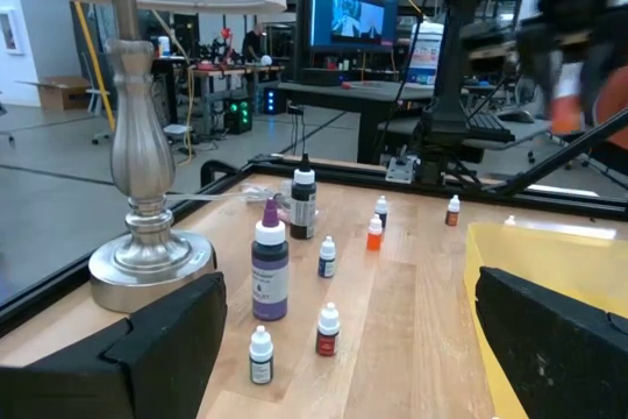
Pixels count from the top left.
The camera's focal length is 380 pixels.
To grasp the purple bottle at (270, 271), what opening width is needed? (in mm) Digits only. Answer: 33
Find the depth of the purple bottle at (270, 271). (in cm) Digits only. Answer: 33.8
